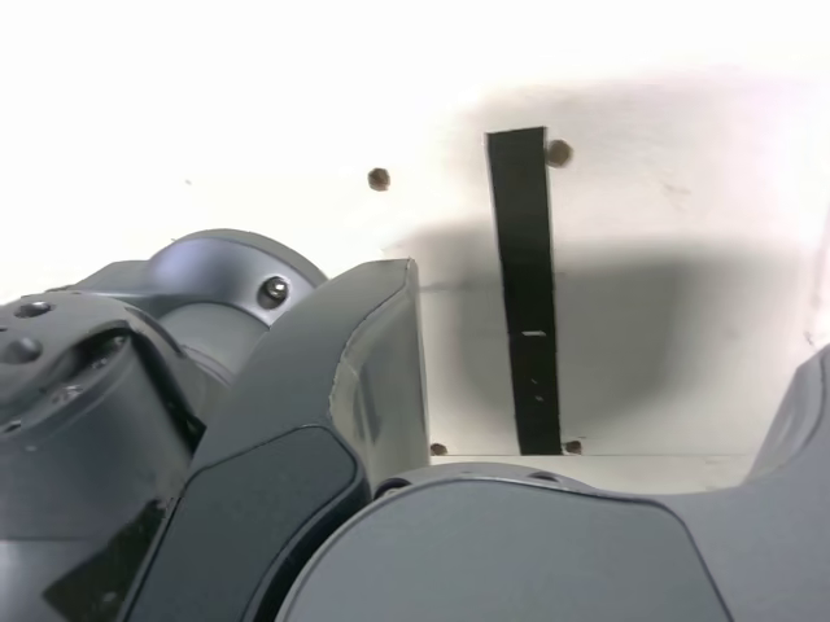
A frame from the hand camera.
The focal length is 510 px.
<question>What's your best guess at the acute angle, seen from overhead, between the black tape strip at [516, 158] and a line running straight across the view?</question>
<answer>Approx. 80°</answer>
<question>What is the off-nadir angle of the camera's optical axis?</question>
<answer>Approx. 31°</answer>
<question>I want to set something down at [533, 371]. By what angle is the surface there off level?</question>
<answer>Approx. 0°</answer>
